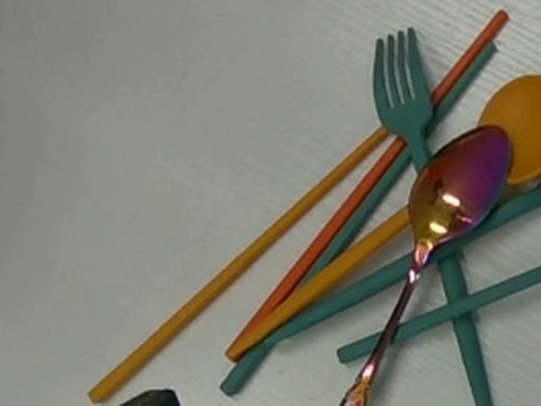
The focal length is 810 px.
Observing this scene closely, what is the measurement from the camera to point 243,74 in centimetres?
37.8

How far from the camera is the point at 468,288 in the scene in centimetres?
31.6

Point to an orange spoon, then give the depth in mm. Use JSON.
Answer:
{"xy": [531, 123], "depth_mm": 301}

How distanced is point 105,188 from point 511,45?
0.201 m

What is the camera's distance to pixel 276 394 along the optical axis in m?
0.348

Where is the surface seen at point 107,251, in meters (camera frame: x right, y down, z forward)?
(-0.076, 0.024, 0.399)

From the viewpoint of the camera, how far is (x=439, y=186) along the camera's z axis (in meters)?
0.308

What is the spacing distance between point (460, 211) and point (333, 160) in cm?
7.0

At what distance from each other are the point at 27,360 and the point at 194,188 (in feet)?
0.405

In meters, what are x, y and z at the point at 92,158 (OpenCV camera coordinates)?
(-0.084, -0.020, 0.411)

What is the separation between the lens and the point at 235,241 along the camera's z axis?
1.208ft

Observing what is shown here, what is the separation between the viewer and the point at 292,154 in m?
0.361

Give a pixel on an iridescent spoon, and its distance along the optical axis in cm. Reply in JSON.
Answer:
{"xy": [458, 176], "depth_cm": 30.6}

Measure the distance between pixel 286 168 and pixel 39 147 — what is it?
0.137 meters

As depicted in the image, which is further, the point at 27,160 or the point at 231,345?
the point at 27,160

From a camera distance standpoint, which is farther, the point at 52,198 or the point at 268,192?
the point at 52,198

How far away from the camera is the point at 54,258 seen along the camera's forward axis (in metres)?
0.413

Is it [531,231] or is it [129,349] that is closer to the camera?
[531,231]

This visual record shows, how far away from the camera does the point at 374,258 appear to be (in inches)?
13.24

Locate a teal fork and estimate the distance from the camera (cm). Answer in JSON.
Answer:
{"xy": [409, 84], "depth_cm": 33.2}
